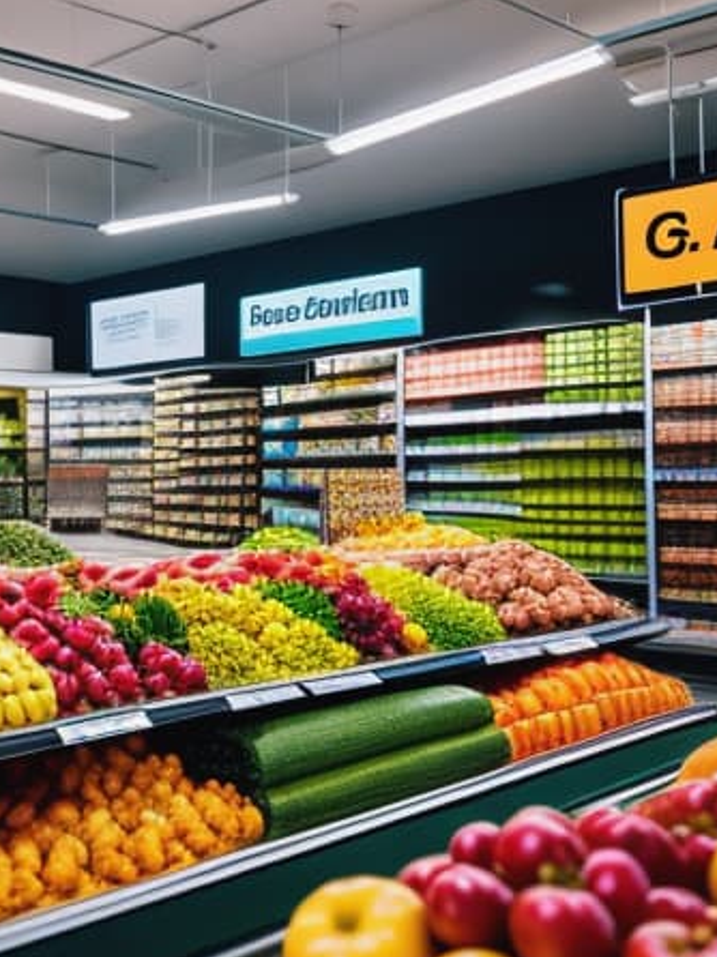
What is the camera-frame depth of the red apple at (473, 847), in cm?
140.6
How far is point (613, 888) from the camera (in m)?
1.233
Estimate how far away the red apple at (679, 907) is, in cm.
122.2
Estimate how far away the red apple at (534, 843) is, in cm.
131.6
